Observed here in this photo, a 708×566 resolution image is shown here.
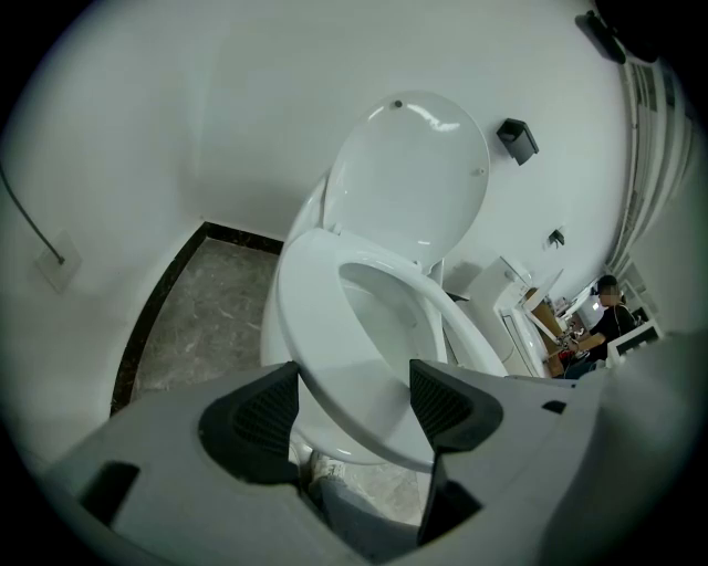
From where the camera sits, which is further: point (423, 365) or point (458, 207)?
point (458, 207)

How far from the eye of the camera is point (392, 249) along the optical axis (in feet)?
1.374

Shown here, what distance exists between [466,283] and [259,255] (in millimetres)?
1441

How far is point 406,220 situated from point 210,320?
2.332ft

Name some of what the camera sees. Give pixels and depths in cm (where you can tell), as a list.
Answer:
- lid [409, 176]: 32.5 cm
- toilet seat [320, 333]

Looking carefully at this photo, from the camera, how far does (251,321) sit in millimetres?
558

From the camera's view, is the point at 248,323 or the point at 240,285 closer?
the point at 248,323

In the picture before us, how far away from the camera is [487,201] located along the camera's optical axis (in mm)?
676

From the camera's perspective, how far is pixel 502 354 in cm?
65.7

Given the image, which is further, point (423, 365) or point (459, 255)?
point (459, 255)

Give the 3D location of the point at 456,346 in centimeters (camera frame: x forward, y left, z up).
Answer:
(95.6, -67.5, -43.3)

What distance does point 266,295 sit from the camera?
2.125ft

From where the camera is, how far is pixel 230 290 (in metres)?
0.588

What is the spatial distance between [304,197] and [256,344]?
0.591 meters

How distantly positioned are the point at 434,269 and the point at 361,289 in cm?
21.4

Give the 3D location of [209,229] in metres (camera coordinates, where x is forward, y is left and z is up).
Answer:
(0.645, 0.699, 0.251)

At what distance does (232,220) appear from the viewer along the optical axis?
644 millimetres

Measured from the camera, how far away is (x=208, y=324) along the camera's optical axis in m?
0.472
